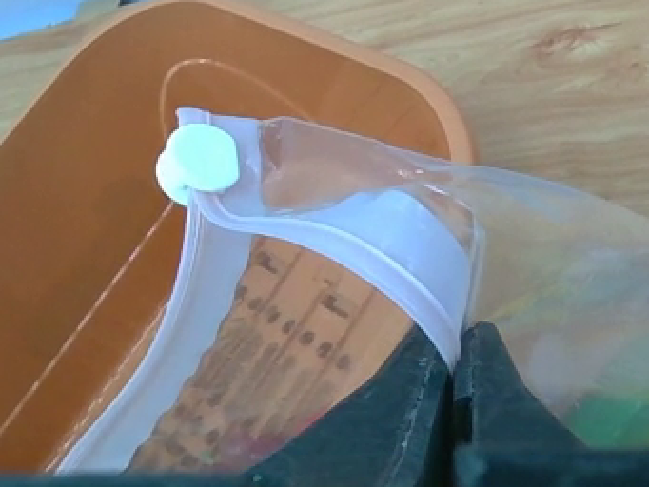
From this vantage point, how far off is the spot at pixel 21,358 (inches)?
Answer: Looks like 20.4 in.
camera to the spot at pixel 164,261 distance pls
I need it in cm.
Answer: Estimated at 54.9 cm.
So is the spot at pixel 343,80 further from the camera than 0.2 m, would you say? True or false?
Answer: true
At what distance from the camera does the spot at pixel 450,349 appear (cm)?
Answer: Roughly 12.4 cm.
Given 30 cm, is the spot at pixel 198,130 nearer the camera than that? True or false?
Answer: true
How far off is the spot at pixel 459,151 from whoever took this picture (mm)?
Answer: Roughly 302 mm from the viewpoint.
